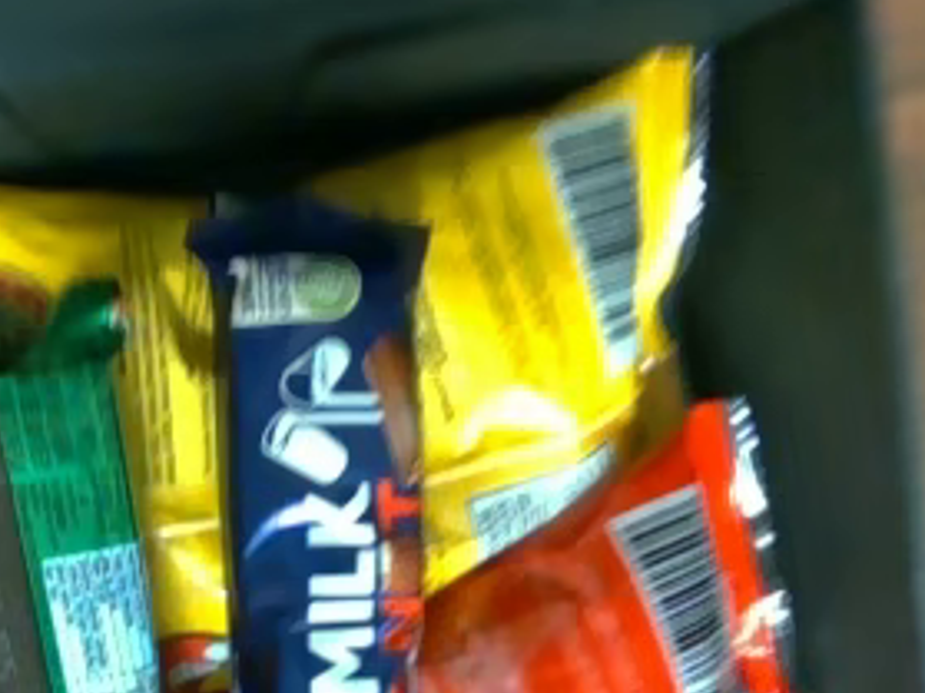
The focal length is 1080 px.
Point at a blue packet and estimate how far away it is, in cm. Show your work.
Pixel: (309, 263)
Edge pixels: (233, 620), (419, 620)
Size in pixels = 419 − 233 = 186 px
Physical size ≈ 2.8 cm
Depth = focal length × physical size ÷ size in pixels = 1080 × 2.8 ÷ 186 = 16.3 cm
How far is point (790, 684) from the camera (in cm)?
19.2
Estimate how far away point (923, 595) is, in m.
0.158
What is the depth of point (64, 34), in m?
0.129
